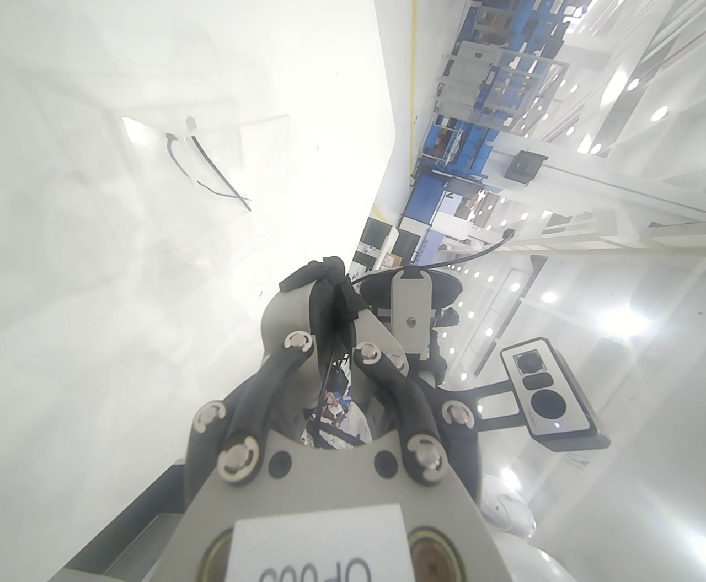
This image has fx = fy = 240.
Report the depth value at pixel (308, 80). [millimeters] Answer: Approximately 254 millimeters.
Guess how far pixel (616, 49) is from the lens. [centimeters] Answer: Approximately 369.1 centimeters.
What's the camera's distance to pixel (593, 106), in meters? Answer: Approximately 3.998 meters.
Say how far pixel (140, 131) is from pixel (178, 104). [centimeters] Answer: Approximately 3.1 centimeters.
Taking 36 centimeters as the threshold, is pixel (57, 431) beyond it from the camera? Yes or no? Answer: No.
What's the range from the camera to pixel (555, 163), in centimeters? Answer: Approximately 421.8 centimeters.
